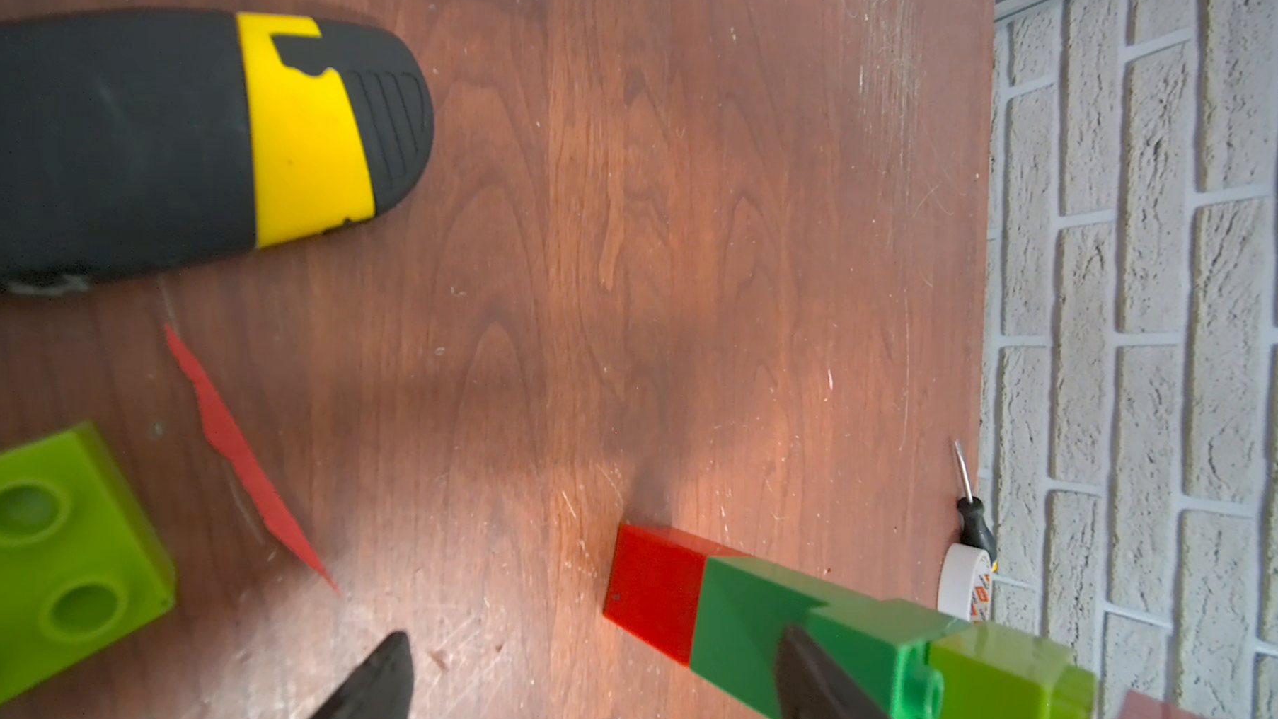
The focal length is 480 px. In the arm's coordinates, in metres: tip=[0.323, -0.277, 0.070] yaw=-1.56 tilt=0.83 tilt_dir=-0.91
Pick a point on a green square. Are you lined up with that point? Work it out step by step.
Green square: at (50, 562)
Going straight down, the gripper lands at: (473, 561)
Gap right in the image ≈ -0.078 m
Gap up in the image ≈ 0.025 m
Image right, in the arm's axes = (cos(yaw), sin(yaw)) = (cos(-1.56), sin(-1.56)) = (0.011, -1.000)
Image up, in the arm's axes = (-sin(yaw), cos(yaw)) = (1.000, 0.011)
Move = gap right × image right + gap up × image up = -0.078 × (0.011, -1.000) + 0.025 × (1.000, 0.011) = (0.024, 0.078) m
Goal = tip + move = (0.323, -0.277) + (0.024, 0.078) = (0.347, -0.199) m
Distance to move = √(0.024² + 0.078²) = 0.082 m
Lined up (within 0.02 m)? 0.082 ≥ 0.02, so no
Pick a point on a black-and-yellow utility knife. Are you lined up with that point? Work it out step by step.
Black-and-yellow utility knife: at (139, 140)
Going straight down, the gripper lands at: (473, 561)
Gap right in the image ≈ -0.067 m
Gap up in the image ≈ 0.087 m
Image right, in the arm's axes = (cos(yaw), sin(yaw)) = (cos(-1.56), sin(-1.56)) = (0.011, -1.000)
Image up, in the arm's axes = (-sin(yaw), cos(yaw)) = (1.000, 0.011)
Move = gap right × image right + gap up × image up = -0.067 × (0.011, -1.000) + 0.087 × (1.000, 0.011) = (0.086, 0.068) m
Goal = tip + move = (0.323, -0.277) + (0.086, 0.068) = (0.409, -0.209) m
Distance to move = √(0.086² + 0.068²) = 0.110 m
Lined up (within 0.02 m)? 0.110 ≥ 0.02, so no
